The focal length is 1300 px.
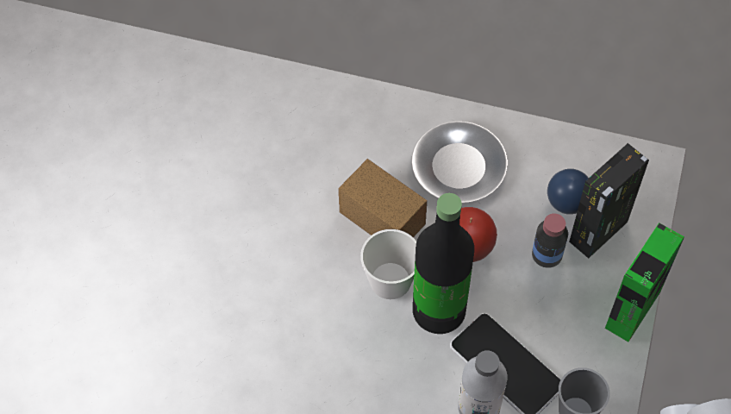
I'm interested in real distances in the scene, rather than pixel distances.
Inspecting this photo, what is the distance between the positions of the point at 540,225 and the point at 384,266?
0.230 metres

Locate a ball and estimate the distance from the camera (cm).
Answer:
(566,190), 185.3 cm

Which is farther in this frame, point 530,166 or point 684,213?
point 684,213

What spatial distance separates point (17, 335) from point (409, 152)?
630 mm

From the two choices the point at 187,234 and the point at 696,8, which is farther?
the point at 696,8

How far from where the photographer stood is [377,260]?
1.847 metres

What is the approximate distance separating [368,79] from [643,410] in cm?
103.3

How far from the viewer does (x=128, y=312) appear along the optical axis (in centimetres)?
183.2

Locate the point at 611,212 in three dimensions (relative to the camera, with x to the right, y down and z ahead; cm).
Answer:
(33.9, 0.8, 178.6)

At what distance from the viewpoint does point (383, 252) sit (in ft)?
6.036

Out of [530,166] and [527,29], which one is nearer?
[530,166]

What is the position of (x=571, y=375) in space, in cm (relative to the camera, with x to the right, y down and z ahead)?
(27.0, 22.2, 170.4)

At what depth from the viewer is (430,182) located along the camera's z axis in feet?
6.298

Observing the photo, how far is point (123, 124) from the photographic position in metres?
1.989

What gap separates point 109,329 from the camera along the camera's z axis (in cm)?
181.9

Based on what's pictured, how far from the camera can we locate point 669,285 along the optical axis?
109.39 inches

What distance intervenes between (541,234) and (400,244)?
198 millimetres

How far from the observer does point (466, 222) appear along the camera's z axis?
1.815 metres
